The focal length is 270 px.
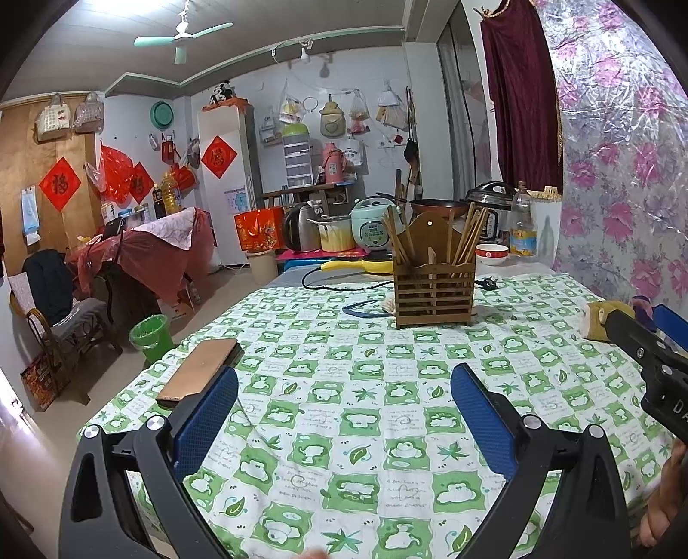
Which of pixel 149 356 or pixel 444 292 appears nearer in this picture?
pixel 444 292

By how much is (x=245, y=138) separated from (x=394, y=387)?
8.733 ft

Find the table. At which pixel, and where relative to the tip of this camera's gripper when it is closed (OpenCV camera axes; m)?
(344,413), offset (-0.001, 0.104, 0.154)

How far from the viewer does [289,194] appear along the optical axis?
226.4cm

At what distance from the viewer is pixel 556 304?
0.456 m

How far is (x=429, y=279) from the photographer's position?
1.428 feet

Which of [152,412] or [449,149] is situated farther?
[449,149]

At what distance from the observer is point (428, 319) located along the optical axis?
0.460 meters

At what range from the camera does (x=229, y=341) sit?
0.418 m

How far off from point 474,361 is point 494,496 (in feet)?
0.714

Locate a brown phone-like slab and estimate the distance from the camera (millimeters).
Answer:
(199, 370), 339 millimeters

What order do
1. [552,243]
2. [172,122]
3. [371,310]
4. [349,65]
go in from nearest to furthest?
[371,310], [552,243], [349,65], [172,122]

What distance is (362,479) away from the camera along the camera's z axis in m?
0.195

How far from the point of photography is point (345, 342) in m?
0.439

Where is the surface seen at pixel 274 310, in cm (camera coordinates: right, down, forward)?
(-16.7, 4.2, 61.4)

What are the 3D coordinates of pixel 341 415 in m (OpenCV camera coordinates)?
(-0.004, 0.140, 0.280)

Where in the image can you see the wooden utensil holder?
(434,288)

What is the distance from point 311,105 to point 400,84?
2.965 feet

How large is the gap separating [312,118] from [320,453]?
8.968 feet

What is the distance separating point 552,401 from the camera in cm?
22.9
